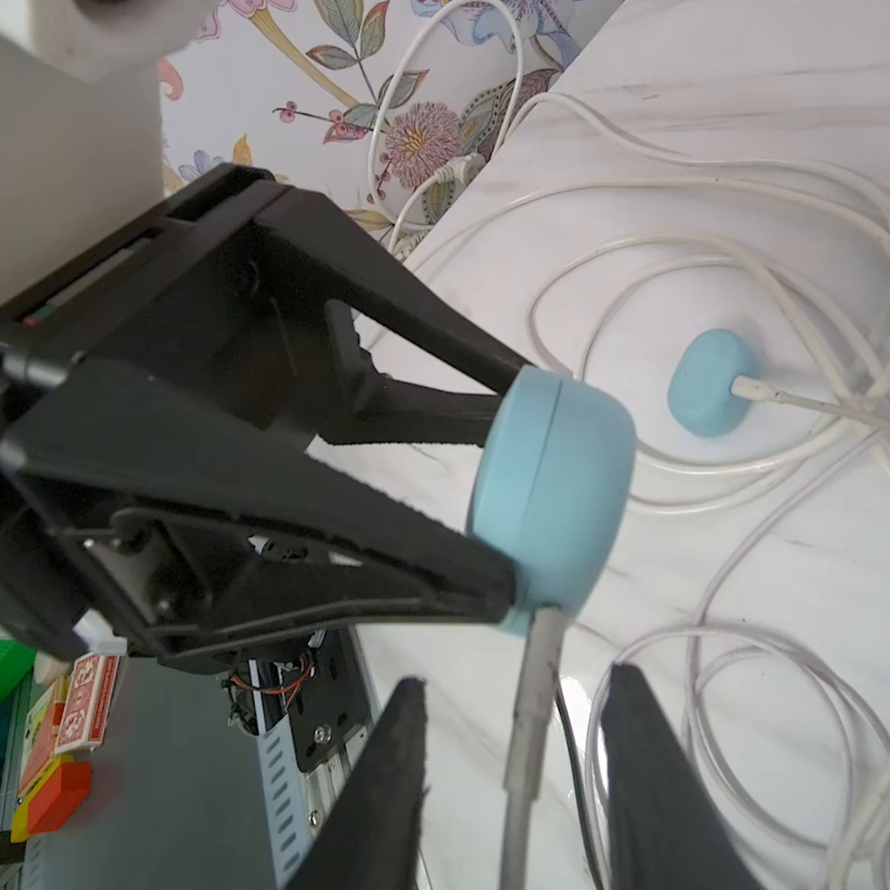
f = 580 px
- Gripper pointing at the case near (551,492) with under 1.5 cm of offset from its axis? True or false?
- False.
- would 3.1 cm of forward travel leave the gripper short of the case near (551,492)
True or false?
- False.
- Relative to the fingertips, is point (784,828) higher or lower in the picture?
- Lower.
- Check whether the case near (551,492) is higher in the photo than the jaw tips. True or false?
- True.
